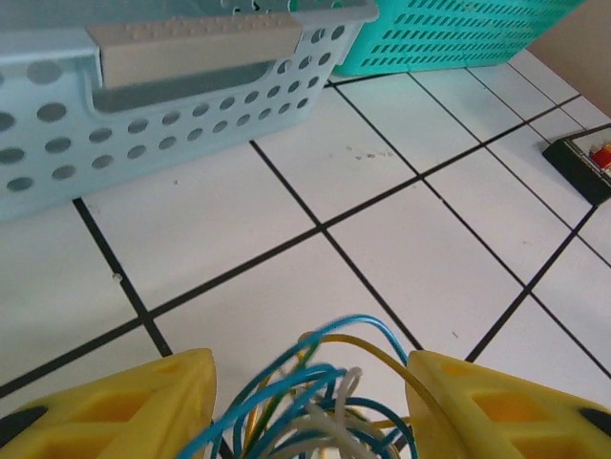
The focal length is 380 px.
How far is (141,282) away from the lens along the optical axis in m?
0.156

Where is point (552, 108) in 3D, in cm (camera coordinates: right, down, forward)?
(28.7, -14.2, 43.1)

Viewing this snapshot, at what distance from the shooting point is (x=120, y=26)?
110mm

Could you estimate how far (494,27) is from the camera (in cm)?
33.1

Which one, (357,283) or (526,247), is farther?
(526,247)

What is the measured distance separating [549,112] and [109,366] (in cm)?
48.4

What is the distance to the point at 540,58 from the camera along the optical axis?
21.96 inches

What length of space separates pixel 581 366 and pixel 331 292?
0.158 meters

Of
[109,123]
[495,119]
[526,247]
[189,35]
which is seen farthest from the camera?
[495,119]

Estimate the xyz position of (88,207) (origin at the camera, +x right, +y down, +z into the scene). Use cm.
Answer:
(-9.5, -1.0, 16.6)

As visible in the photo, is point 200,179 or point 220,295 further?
point 200,179

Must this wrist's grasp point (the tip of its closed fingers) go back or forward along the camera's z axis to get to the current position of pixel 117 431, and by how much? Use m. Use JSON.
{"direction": "back", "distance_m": 0.035}

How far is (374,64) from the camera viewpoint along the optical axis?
29.7 centimetres

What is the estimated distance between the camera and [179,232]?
17.5 centimetres

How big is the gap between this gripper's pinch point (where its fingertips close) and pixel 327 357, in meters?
0.076

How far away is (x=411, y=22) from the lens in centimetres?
26.4

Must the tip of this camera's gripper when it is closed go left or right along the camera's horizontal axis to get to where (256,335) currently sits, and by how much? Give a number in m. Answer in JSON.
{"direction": "left", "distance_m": 0.022}

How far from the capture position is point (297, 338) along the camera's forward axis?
16.6cm

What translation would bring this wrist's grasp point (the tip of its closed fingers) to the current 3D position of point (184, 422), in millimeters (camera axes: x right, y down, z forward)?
(-24, 3, -21)

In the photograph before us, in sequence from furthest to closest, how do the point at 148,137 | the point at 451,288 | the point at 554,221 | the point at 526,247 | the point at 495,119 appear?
the point at 495,119
the point at 554,221
the point at 526,247
the point at 451,288
the point at 148,137

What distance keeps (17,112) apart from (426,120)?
0.921 ft

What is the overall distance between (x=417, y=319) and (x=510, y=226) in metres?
0.127

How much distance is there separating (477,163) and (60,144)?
284 mm

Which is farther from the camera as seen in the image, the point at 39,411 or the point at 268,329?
the point at 268,329

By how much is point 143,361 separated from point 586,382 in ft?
0.768

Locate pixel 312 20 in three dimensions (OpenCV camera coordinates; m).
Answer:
(0.004, -0.087, 0.155)

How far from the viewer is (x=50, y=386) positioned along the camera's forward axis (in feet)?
0.412
